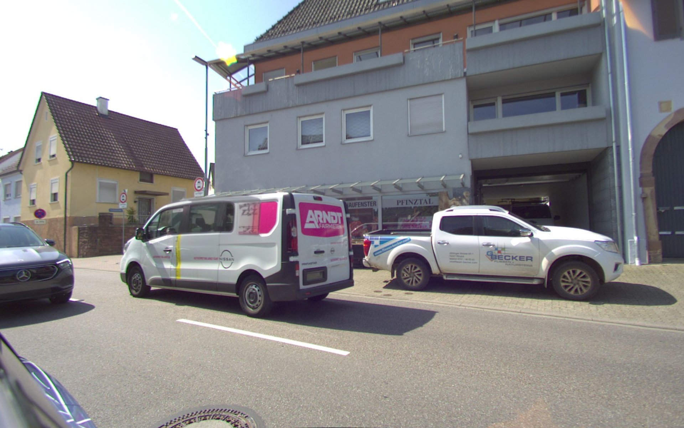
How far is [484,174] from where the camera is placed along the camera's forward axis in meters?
13.0

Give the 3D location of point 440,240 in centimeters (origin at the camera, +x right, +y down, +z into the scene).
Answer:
(228, 59, 777)

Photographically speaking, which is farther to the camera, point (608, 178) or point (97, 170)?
point (97, 170)

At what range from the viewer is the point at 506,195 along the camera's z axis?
20909 mm

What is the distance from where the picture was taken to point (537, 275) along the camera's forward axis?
22.9ft

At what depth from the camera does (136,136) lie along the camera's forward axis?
88.0 feet

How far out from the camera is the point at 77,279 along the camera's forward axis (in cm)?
1131

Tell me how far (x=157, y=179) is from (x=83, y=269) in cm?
1146

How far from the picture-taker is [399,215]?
6.14 meters

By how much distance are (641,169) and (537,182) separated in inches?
205

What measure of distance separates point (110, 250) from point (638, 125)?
2254 centimetres

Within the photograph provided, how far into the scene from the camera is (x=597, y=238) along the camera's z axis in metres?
6.61

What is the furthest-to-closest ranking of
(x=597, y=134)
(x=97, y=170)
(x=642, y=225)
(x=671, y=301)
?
(x=97, y=170) > (x=597, y=134) > (x=642, y=225) > (x=671, y=301)

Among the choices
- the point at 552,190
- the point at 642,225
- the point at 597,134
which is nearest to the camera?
the point at 642,225

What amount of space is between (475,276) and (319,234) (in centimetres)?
420

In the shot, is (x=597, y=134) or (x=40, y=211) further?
(x=40, y=211)

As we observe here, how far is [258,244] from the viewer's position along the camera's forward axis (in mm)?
5537

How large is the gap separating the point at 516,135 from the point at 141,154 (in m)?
23.7

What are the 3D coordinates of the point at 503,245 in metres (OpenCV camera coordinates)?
(3.38, 0.64, 7.21)

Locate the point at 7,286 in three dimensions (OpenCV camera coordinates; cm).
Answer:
(-596, 130, 644)

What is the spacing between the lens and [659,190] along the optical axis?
918 centimetres

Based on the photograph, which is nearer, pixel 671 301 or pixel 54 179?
pixel 671 301

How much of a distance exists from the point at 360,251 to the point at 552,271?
435cm
